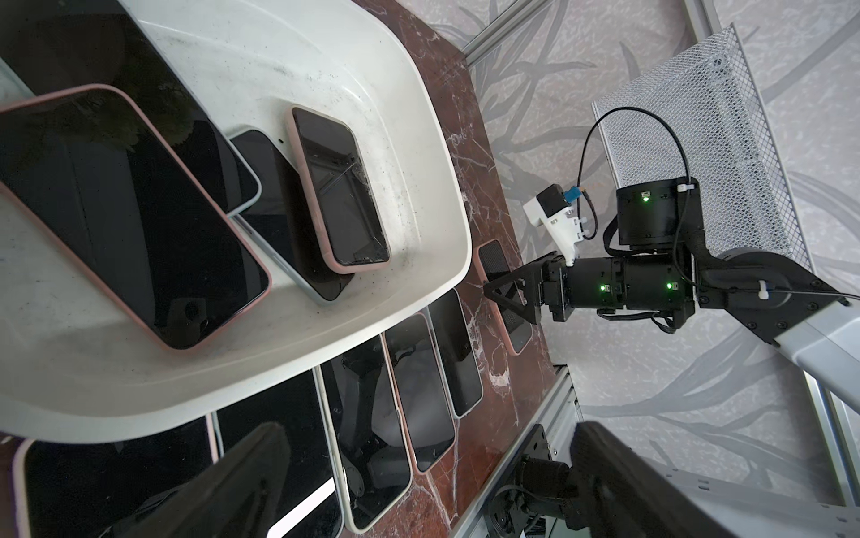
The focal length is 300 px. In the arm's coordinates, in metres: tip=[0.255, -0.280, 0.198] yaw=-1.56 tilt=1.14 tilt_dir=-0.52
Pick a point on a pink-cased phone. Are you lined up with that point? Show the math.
Pink-cased phone: at (96, 86)
Where the gripper would land if lowered vertically: (234, 425)
Gap right in the image ≈ -0.122 m
Gap up in the image ≈ 0.170 m
Image right, in the arm's axes = (cos(yaw), sin(yaw)) = (cos(-1.56), sin(-1.56)) = (0.011, -1.000)
Image up, in the arm's axes = (-sin(yaw), cos(yaw)) = (1.000, 0.011)
Move = gap right × image right + gap up × image up = -0.122 × (0.011, -1.000) + 0.170 × (1.000, 0.011) = (0.169, 0.124) m
Goal = tip + move = (0.255, -0.280) + (0.169, 0.124) = (0.424, -0.156) m
Length of the move = √(0.169² + 0.124²) = 0.210 m
Lined up (within 0.02 m)? 0.210 ≥ 0.02, so no
